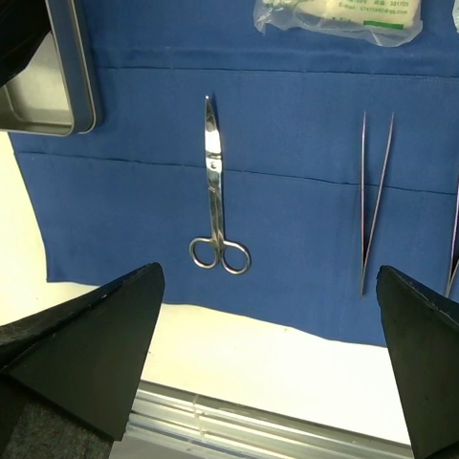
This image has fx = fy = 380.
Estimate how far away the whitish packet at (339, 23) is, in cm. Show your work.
Physical span ≈ 8.6 cm
Edges: (254, 23), (422, 23)
Span in the image = 422 - 254 = 168 px
Distance from the camera = focal length × physical span / span in the image = 380 × 8.6 / 168 = 19.5 cm
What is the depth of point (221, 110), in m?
0.250
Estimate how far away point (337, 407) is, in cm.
34.3
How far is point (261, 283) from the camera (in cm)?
30.3
